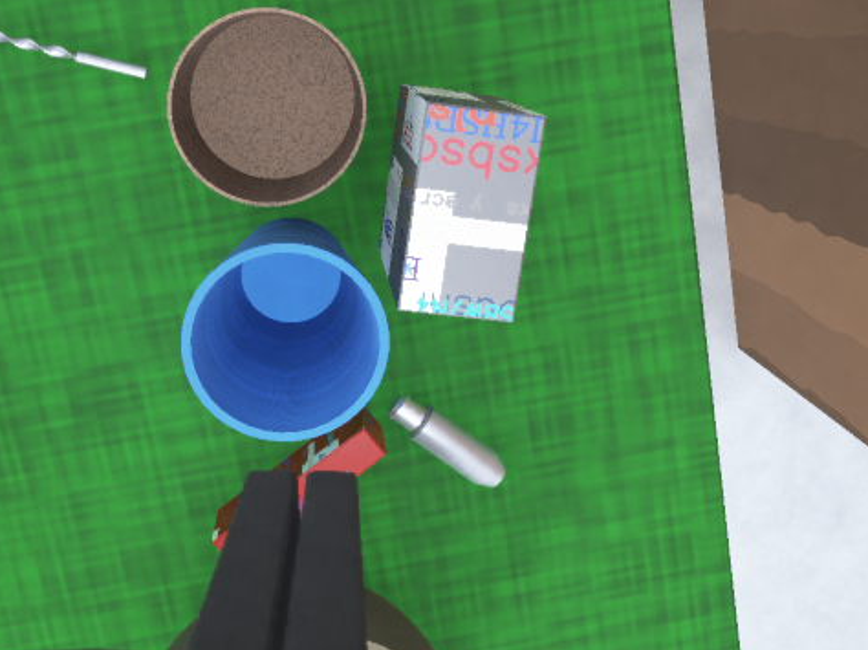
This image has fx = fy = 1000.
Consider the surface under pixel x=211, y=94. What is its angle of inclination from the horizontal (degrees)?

0°

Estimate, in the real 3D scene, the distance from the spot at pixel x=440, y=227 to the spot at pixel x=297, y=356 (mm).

94 mm

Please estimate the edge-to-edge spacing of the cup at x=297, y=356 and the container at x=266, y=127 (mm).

9 mm

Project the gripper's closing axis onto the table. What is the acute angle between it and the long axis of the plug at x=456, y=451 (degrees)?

38°

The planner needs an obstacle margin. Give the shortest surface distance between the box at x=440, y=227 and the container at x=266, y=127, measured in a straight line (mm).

16 mm

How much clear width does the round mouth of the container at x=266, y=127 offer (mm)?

64 mm

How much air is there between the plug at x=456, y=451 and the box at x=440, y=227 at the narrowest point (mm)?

59 mm

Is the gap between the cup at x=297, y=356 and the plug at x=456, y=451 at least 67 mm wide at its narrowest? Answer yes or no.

No

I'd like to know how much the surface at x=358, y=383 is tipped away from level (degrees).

83°

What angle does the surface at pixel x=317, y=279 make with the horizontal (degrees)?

0°

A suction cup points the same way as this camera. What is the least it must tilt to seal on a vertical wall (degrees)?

72°

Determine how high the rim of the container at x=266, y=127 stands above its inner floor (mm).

49 mm

